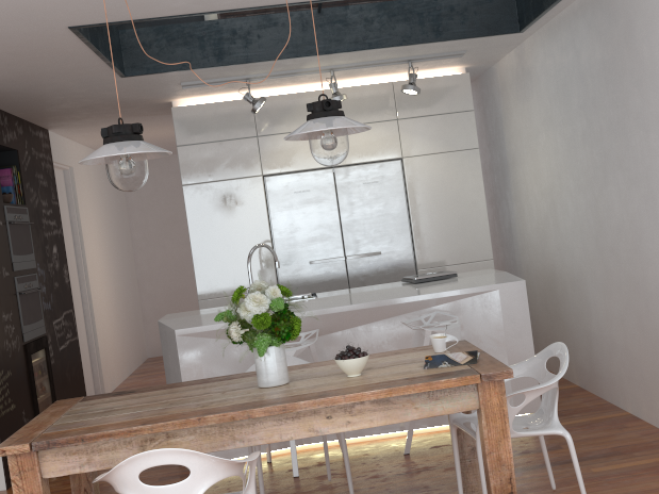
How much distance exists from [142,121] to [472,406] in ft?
19.0

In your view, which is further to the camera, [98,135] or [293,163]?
[98,135]

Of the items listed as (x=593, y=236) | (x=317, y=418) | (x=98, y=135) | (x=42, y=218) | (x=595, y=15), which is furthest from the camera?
(x=98, y=135)

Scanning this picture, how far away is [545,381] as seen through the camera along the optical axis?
13.7 feet

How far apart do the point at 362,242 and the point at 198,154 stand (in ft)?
4.81

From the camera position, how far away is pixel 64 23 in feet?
15.4

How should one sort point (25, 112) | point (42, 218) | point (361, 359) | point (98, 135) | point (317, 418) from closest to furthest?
point (317, 418), point (361, 359), point (25, 112), point (42, 218), point (98, 135)

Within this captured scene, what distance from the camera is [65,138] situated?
907 cm

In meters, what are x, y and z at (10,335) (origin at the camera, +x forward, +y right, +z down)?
(6.49, -2.13, 0.60)

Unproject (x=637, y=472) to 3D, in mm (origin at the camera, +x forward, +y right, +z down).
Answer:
(4421, 1469, 1076)

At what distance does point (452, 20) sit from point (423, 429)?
2.74m

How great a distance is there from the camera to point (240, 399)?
3716 millimetres

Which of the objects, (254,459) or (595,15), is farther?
(595,15)

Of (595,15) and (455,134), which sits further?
(455,134)

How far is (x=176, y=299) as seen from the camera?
12118 mm

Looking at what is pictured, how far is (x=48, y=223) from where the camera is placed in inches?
313

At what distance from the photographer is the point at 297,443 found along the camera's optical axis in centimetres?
578

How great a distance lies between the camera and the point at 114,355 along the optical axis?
997 centimetres

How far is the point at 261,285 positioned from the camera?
3913 millimetres

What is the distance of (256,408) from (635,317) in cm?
271

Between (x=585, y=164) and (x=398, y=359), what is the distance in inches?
91.3

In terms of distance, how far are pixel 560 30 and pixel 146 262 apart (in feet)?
24.2

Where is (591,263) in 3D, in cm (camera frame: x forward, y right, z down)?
(594, 167, 11)
